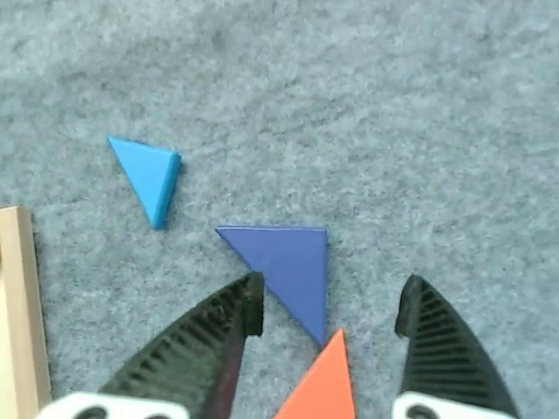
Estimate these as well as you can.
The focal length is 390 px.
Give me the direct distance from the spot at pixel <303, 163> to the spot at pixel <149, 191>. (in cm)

6.8 cm

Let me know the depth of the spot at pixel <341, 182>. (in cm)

17.1 cm

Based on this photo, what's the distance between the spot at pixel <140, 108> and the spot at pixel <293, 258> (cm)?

10.1 cm

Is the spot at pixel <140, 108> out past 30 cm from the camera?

no

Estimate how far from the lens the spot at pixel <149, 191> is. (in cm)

17.0 cm

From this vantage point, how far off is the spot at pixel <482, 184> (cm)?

16.4 cm

